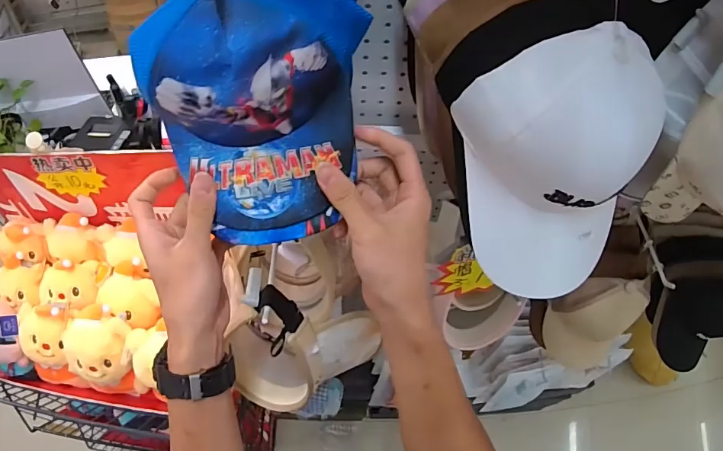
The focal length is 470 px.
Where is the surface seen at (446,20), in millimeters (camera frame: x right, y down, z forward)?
(77, -168, 361)

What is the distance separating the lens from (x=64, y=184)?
0.725 metres

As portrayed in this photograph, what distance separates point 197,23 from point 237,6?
0.086 ft

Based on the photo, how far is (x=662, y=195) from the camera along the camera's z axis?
43.3 centimetres

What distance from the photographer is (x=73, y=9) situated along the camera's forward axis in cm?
222.0

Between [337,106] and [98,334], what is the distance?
604mm

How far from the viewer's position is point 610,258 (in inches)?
22.37

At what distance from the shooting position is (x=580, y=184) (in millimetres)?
306

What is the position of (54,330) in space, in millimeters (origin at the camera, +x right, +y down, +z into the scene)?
(-551, 203, 711)

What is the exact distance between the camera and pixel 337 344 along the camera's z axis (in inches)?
22.24

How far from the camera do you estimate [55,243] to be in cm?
79.3

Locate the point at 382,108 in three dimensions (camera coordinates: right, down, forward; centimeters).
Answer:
(3.3, -16.1, 64.0)

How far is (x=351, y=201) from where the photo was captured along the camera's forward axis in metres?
0.367

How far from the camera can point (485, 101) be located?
310 millimetres
